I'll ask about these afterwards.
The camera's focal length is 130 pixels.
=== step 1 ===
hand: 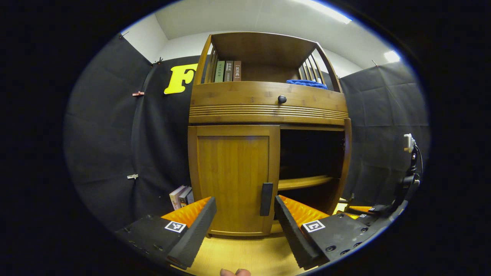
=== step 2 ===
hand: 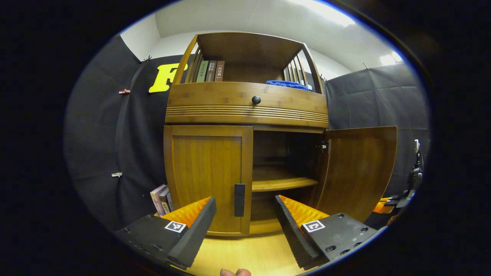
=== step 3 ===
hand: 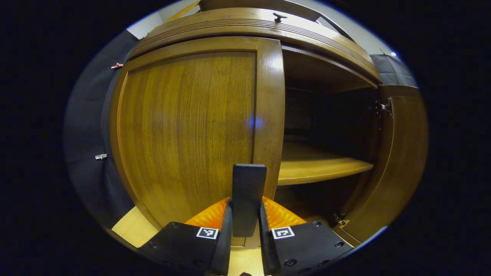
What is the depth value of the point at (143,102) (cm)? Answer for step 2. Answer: 67.6 centimeters, roughly.
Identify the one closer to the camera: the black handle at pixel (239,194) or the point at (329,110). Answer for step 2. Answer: That's the black handle at pixel (239,194).
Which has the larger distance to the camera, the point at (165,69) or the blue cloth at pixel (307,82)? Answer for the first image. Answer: My answer is the point at (165,69).
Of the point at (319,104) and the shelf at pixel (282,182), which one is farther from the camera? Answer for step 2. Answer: My answer is the shelf at pixel (282,182).
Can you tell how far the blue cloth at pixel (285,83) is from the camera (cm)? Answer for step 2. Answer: It's 45.9 centimeters away.
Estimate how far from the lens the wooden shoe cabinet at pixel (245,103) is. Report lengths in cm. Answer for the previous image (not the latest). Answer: That's 36.2 centimeters.
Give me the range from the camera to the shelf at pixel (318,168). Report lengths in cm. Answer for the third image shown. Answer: Looks like 18.9 centimeters.
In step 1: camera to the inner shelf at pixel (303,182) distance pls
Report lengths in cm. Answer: About 39.9 centimeters.
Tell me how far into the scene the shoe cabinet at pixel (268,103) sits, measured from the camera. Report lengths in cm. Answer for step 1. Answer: Around 35.7 centimeters.
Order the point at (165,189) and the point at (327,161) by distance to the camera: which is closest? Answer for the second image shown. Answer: The point at (327,161) is closest.
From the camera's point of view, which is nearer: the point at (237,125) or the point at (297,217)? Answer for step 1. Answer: The closer one is the point at (297,217).
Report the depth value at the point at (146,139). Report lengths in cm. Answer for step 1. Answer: Maybe 73.3 centimeters.
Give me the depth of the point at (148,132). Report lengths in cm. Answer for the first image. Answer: The camera is 73.9 centimeters from the point at (148,132).
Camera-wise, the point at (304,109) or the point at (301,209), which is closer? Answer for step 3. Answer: That's the point at (301,209).
